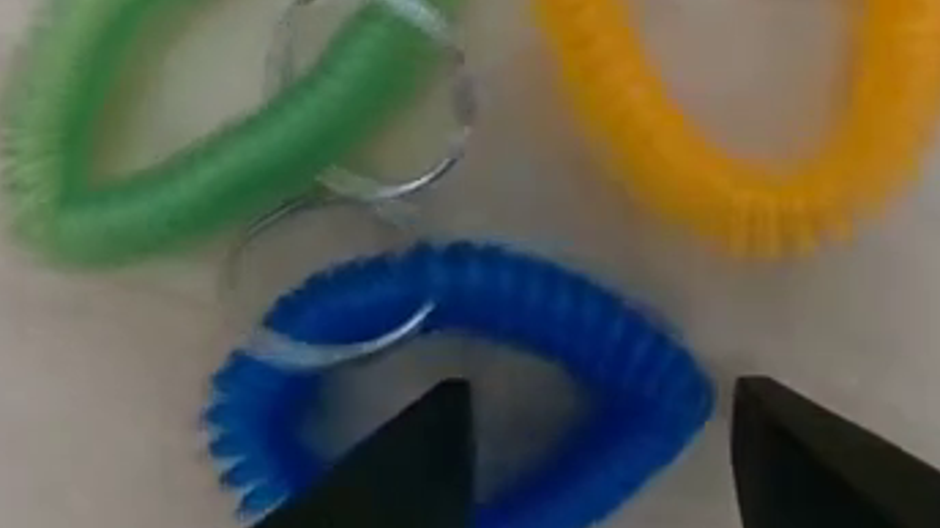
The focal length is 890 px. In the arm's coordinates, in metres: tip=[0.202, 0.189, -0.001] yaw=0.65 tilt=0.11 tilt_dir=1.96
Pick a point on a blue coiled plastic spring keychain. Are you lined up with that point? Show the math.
Blue coiled plastic spring keychain: pixel (493, 294)
Going straight down, the gripper lands at: (598, 412)
Offset right in the picture ≈ -0.013 m
Offset up in the picture ≈ 0.017 m
Picture right, in the arm's axes = (cos(yaw), sin(yaw)) = (cos(0.65), sin(0.65)) = (0.796, 0.605)
Picture up, in the arm's axes = (-sin(yaw), cos(yaw)) = (-0.605, 0.796)
Move = offset right × picture right + offset up × picture up = -0.013 × (0.796, 0.605) + 0.017 × (-0.605, 0.796) = (-0.021, 0.006) m
Goal = tip + move = (0.202, 0.189) + (-0.021, 0.006) = (0.181, 0.195) m
Distance to move = √((-0.021)² + 0.006²) = 0.022 m
Lined up (within 0.02 m)? 0.022 ≥ 0.02, so no
